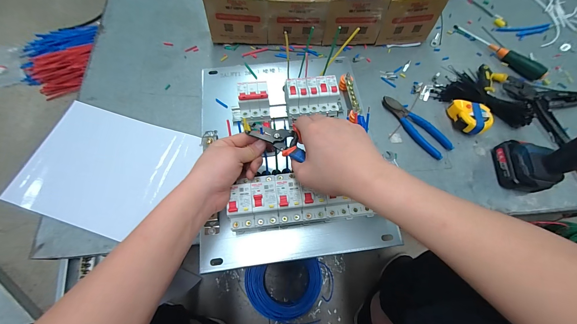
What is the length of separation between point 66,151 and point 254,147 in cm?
41.4

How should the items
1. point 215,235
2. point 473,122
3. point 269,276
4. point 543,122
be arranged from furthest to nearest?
point 269,276, point 543,122, point 473,122, point 215,235

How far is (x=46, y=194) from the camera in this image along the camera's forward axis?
0.475 meters

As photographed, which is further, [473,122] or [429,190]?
[473,122]

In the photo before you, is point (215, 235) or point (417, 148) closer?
point (215, 235)

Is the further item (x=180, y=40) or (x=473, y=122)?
(x=180, y=40)

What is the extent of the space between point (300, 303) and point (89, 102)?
710 mm

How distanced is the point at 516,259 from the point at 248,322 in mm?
724

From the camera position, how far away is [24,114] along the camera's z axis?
95.6cm

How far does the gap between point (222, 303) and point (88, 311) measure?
61.8 centimetres

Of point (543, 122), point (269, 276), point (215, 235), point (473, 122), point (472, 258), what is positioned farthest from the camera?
point (269, 276)

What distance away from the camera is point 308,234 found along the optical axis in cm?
39.7

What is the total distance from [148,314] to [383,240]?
0.335 metres

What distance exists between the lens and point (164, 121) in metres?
0.482

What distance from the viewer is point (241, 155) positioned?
339mm

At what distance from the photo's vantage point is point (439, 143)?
48.9 cm

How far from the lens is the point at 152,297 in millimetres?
245

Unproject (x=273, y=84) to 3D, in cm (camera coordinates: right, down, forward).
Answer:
(-3.2, -17.0, 52.7)

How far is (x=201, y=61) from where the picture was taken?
0.552m

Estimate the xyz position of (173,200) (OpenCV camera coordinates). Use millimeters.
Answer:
(-135, 45, 285)

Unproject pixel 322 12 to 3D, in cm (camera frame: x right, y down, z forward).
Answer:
(7.2, -31.6, 51.1)

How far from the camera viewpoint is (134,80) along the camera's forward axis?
521 mm

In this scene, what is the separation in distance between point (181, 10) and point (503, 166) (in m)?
0.799
